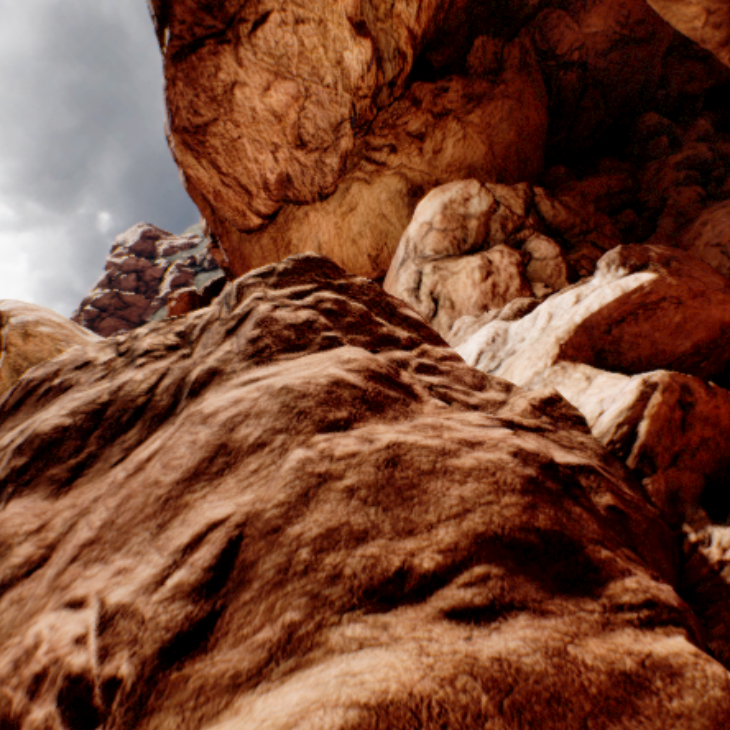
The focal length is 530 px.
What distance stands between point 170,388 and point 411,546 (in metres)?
7.62

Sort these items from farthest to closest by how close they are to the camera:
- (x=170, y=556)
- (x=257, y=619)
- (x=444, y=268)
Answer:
(x=444, y=268) → (x=170, y=556) → (x=257, y=619)

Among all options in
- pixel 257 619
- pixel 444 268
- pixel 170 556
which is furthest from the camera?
pixel 444 268

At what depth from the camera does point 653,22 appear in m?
29.7

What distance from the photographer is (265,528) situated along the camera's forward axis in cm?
736

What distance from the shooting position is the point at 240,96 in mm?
26224

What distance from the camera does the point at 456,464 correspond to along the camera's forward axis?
780 centimetres

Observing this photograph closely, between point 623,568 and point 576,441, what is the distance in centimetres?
354

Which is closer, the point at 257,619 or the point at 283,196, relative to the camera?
the point at 257,619

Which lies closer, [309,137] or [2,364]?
[2,364]

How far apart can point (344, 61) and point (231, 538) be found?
24.4m

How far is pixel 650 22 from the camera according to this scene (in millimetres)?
29700

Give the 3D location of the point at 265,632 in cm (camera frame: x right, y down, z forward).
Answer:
(-110, 300, 641)

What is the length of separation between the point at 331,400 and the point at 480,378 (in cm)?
481

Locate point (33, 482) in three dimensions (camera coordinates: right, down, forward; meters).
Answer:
(-6.67, 2.31, 11.60)

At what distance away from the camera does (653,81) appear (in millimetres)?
33377

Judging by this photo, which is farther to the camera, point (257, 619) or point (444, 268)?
point (444, 268)

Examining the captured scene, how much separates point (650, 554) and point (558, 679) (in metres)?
3.69

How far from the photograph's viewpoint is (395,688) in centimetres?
535

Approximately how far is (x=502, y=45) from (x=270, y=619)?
35635 mm

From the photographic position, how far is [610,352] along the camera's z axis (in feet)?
39.7

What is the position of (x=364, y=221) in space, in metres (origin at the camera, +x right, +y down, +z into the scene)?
(0.03, -8.74, 31.06)

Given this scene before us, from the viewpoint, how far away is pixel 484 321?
17917 mm
